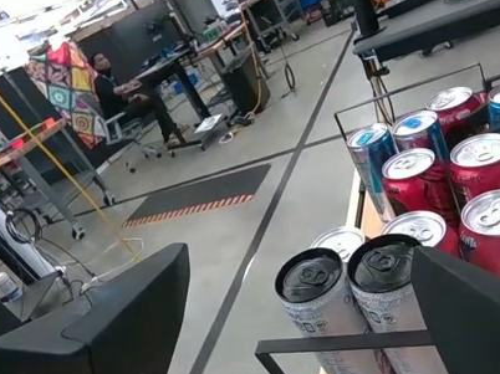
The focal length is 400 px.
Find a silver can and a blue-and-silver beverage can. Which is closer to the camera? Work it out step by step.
Silver can: at (378, 267), depth ≈ 27.4 cm
Blue-and-silver beverage can: at (417, 127), depth ≈ 45.2 cm
Depths: 27.4 < 45.2
Closer to the camera: silver can
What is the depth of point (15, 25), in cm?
485.7
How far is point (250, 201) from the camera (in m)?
2.875
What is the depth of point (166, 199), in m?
3.698
